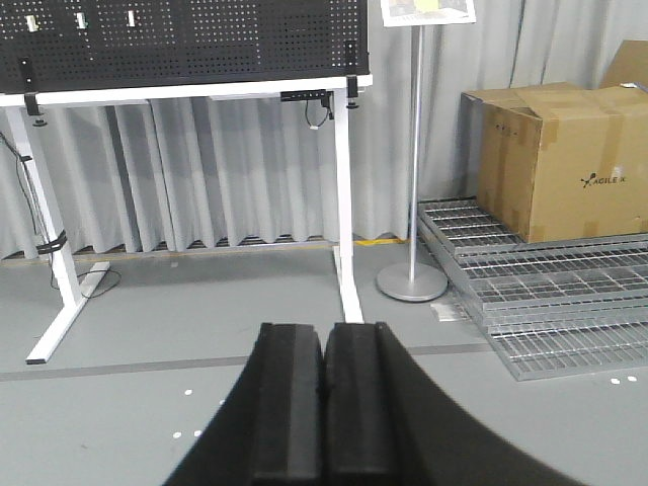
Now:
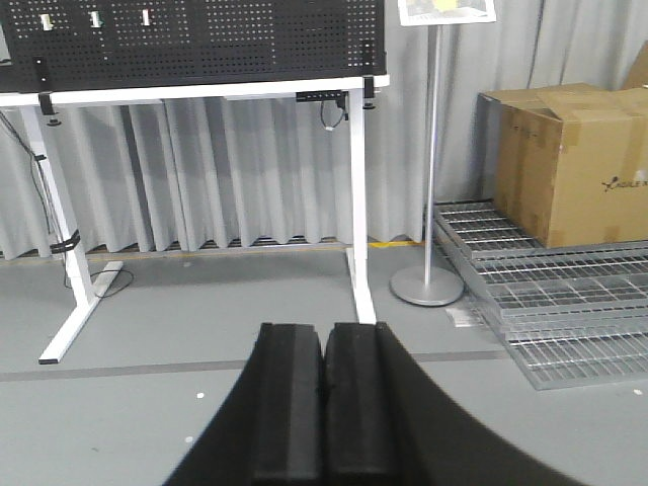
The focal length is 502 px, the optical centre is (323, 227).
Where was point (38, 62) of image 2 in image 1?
[24, 63]
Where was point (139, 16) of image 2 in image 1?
[124, 17]
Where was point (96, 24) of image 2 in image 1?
[82, 25]
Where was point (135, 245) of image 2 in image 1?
[121, 246]
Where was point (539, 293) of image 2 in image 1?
[520, 287]
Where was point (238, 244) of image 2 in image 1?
[225, 244]
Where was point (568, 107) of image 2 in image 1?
[547, 106]
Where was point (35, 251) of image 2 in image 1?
[21, 253]
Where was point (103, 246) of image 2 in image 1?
[90, 247]
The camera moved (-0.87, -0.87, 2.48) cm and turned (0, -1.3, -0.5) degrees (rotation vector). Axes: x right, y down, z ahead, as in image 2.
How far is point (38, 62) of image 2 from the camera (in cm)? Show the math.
Same point in image 1: (24, 63)
Lens distortion: small
Without the rotation = (24, 63) rotated by (0, 1.3, 0.5) degrees = (41, 63)
Parallax in x = 41 - 38 = 3 px, too small to triangulate
Estimated depth ~ 134.4 cm
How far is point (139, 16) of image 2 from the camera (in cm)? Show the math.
Same point in image 1: (124, 17)
Lens distortion: small
Without the rotation = (124, 17) rotated by (0, 1.3, 0.5) degrees = (139, 17)
Parallax in y = 17 - 16 = 1 px, too small to triangulate
Estimated depth ~ 131.0 cm
